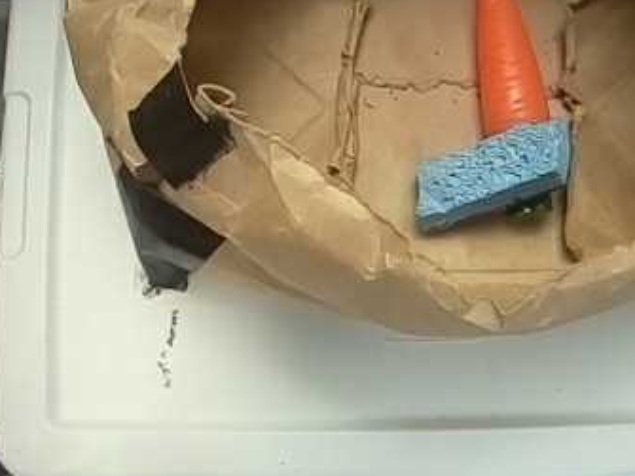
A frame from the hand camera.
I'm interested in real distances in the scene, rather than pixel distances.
**distance point x=499, y=175 and point x=23, y=274
Round it.**
22 cm

**Where along the depth axis is point x=217, y=129, counting from the camera? Round it.**
18 cm

**depth of point x=23, y=274
Round it.**
30 cm

**Report the depth value at point x=507, y=247. Round it.**
29 cm

**What's the z-distance of point x=281, y=361 from the camera? Round it.**
28 cm

**Which is the more distant of point x=146, y=61 and point x=292, y=292?**
point x=292, y=292

**Range to point x=499, y=175? Round it.**
26 cm

